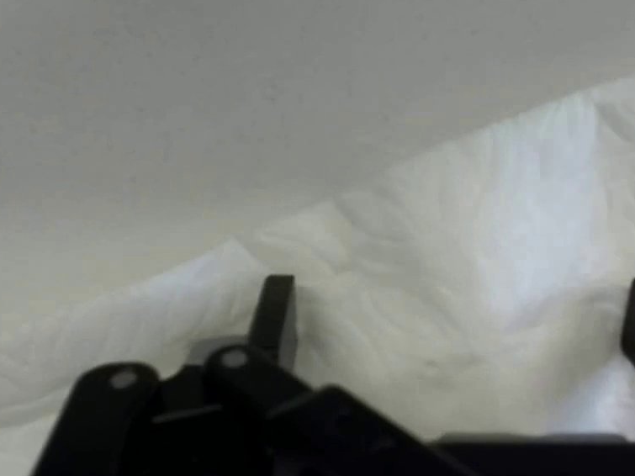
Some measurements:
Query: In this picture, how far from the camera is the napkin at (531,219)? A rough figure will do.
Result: Approx. 6 inches
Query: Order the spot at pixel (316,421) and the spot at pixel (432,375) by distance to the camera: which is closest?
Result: The spot at pixel (316,421)
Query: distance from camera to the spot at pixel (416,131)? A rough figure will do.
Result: Approx. 6 inches
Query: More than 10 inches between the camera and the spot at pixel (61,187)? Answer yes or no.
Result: No
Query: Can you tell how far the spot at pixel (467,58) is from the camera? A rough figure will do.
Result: Approx. 6 inches
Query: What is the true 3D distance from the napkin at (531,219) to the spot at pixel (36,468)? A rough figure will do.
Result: Approx. 5 inches
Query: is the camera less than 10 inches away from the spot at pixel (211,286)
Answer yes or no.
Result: Yes
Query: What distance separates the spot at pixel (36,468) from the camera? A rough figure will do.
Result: Approx. 4 inches
